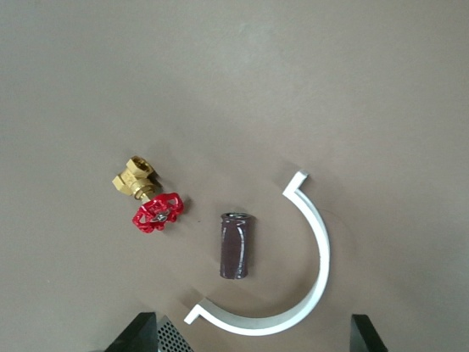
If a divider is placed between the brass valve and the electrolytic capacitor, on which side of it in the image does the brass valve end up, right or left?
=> left
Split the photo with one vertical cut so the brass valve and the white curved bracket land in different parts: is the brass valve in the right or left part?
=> left
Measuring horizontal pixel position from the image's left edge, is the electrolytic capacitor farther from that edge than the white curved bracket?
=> no
